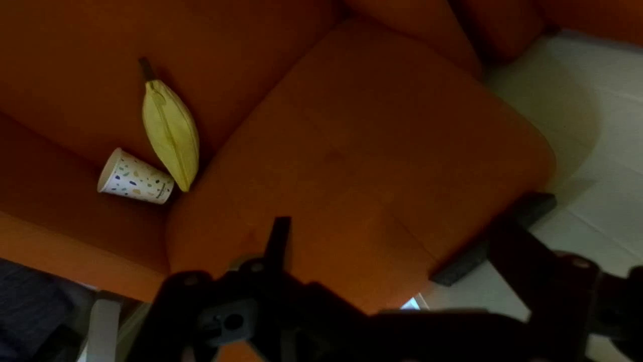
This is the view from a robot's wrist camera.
How far apart are the spot at (x=529, y=192) and the spot at (x=498, y=30) in real space, point to point?
(A) 21.0 inches
(B) 11.9 inches
Answer: B
Based on this photo, what's the distance between the spot at (x=307, y=80) and the paper cup at (x=137, y=178)?
(A) 14.6 inches
(B) 8.9 inches
Answer: A
The spot at (x=47, y=213) and the spot at (x=517, y=211): distance?
(A) 44.8 inches
(B) 75.0 inches
(C) 26.7 inches
Answer: C
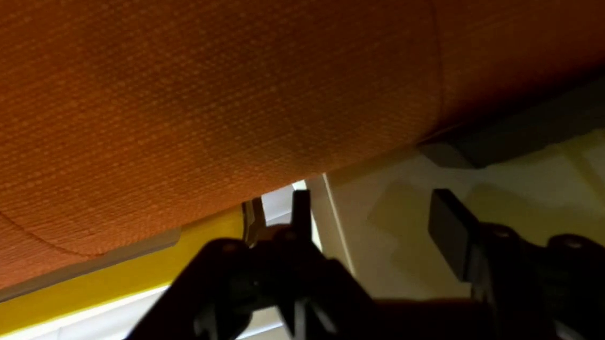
How far apart are the yellow bar at (x=171, y=264) and the spot at (x=230, y=155) in real space, point to point?
(A) 1.4 inches
(B) 2.3 inches
(C) 3.7 inches
(D) 6.1 inches
Answer: C
Based on this photo, what's the distance between the spot at (x=258, y=19) and the spot at (x=484, y=156)?
(A) 16.1 inches
(B) 6.5 inches
(C) 10.2 inches
(D) 4.1 inches
Answer: D
The spot at (x=130, y=6) and the spot at (x=491, y=69): distance?
(A) 5.2 inches
(B) 3.5 inches
Answer: A
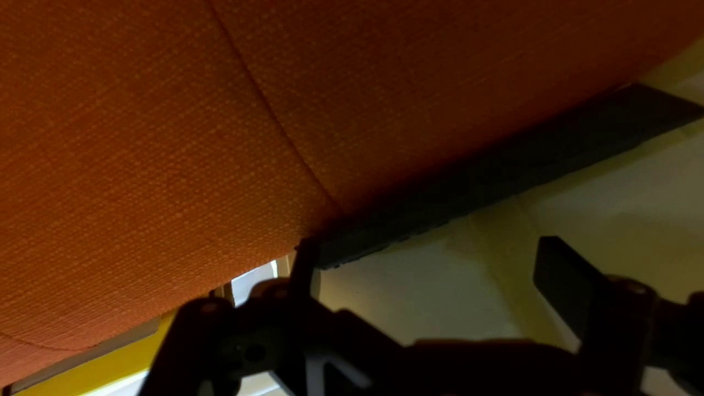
How far apart are the orange fabric backrest at (x=220, y=126) and the spot at (x=666, y=172) in real space, point to point?
(A) 4.7 inches
(B) 13.5 inches
(C) 8.0 inches
Answer: C
Based on this photo, what's the distance between the spot at (x=663, y=219) and the black strip at (x=495, y=171)?
(A) 1.6 inches
(B) 3.3 inches
Answer: B
The spot at (x=325, y=18) and the spot at (x=657, y=269): distance?
(A) 3.1 inches
(B) 6.9 inches
Answer: B
